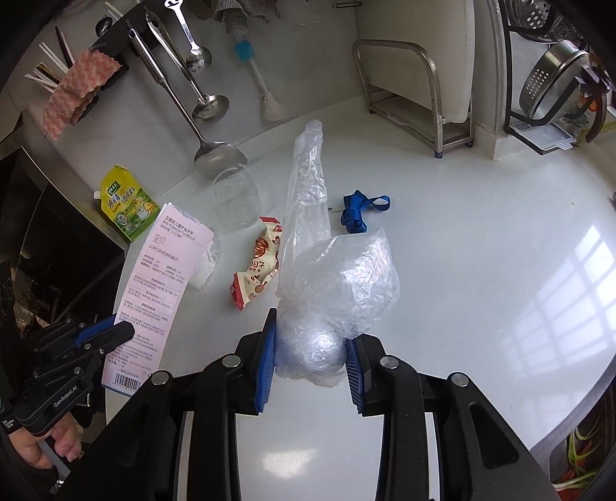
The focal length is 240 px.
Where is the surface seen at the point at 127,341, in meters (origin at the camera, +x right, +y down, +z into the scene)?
(-0.157, 0.068, 0.151)

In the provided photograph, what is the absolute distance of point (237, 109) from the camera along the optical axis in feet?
1.22

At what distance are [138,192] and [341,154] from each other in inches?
17.94

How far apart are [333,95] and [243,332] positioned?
450 millimetres

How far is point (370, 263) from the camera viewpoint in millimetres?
86

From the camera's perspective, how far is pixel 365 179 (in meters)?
0.30

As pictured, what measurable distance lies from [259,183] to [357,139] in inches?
7.40

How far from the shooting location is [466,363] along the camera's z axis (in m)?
0.15

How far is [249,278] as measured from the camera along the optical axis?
248mm

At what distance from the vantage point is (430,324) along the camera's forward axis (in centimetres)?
18.4

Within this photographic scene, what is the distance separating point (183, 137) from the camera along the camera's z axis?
38.4 centimetres

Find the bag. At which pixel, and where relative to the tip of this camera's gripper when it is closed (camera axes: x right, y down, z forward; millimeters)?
[339, 281], offset (10, -30, -41)

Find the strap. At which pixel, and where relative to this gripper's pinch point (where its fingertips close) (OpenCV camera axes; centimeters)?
(357, 212), offset (5.2, -9.1, 12.3)

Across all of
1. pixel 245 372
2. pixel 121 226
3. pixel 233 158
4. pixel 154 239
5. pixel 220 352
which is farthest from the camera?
pixel 121 226

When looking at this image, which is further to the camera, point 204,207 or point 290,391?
point 204,207

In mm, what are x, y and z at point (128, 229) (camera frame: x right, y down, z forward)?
(-454, -82, 460)

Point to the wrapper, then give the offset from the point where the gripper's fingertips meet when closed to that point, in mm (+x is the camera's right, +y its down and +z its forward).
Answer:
(258, 265), offset (-59, -33, 134)

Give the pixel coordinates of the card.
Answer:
(161, 278)

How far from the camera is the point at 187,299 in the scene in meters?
0.30

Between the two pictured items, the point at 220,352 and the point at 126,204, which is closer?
the point at 220,352

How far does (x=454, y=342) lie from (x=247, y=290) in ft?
0.69
